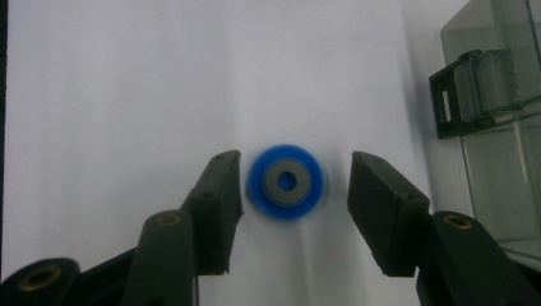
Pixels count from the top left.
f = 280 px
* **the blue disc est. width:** 2.9 cm
